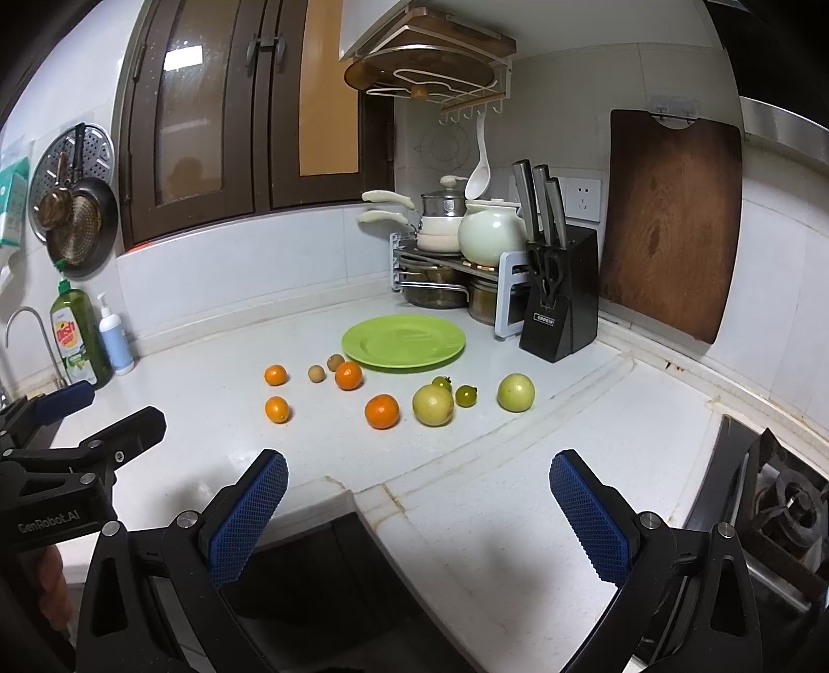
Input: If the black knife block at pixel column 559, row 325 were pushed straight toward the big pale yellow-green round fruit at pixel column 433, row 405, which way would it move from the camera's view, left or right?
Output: Left.
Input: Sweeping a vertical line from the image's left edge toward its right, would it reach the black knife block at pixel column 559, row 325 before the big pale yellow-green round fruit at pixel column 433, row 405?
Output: No.
